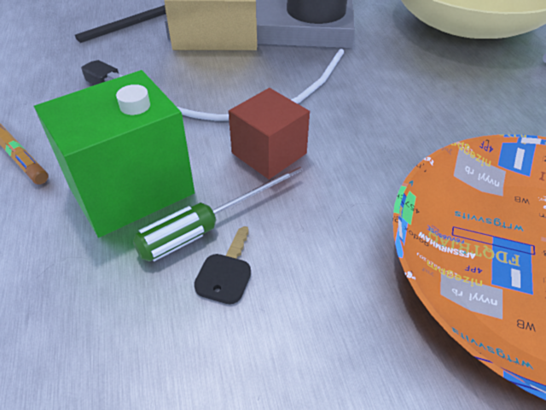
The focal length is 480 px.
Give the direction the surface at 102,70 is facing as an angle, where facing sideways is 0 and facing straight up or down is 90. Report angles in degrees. 89°
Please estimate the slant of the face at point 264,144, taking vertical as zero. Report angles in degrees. 0°
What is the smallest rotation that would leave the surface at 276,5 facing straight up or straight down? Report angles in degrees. 0°
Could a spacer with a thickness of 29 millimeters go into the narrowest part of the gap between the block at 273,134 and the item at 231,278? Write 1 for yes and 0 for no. 1
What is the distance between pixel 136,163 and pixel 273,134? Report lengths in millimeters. 79 millimeters
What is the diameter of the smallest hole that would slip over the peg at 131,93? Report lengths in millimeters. 15 millimeters
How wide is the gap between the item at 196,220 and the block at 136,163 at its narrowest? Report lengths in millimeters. 18 millimeters
